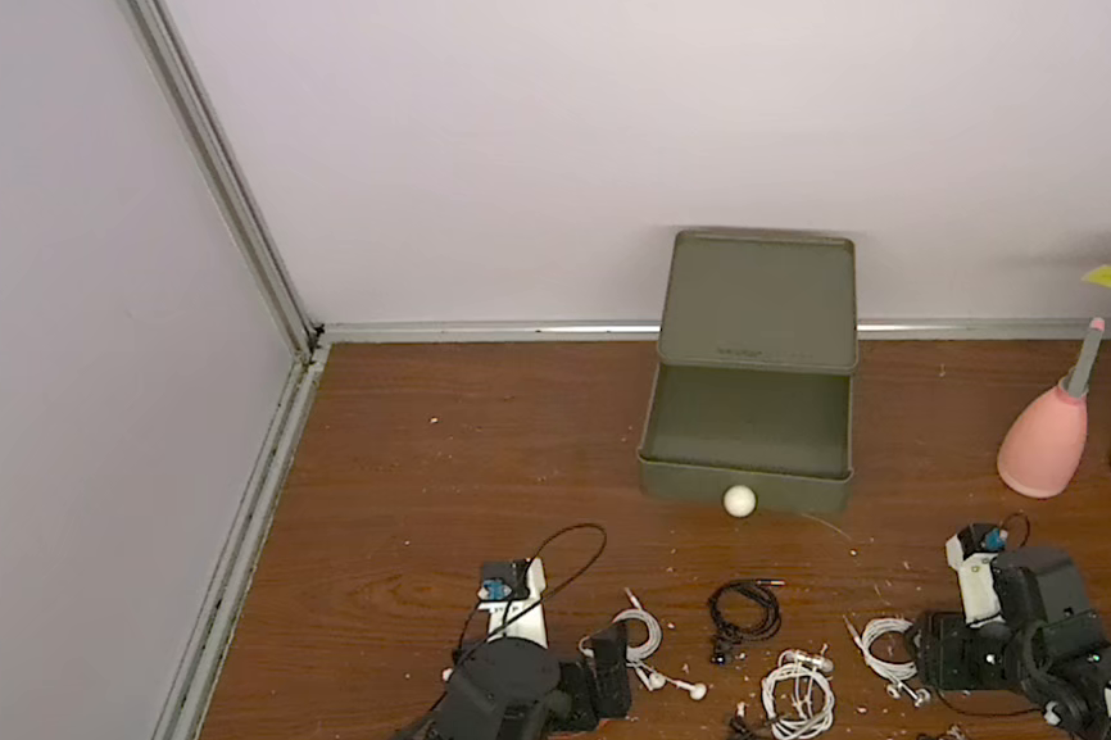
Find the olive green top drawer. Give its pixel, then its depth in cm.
(749, 413), 94.7 cm
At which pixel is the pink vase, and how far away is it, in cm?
(1041, 449), 102.9 cm
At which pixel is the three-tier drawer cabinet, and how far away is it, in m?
(754, 322), 0.955 m
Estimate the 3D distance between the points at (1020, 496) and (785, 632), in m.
0.328
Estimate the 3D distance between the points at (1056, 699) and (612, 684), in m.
0.332
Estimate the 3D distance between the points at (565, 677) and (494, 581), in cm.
9.5
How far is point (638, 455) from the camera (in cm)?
85.8
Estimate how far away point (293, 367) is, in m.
1.275
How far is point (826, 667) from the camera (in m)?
0.928
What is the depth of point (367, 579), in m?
1.014
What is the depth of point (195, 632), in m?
1.027
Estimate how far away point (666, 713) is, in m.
0.908
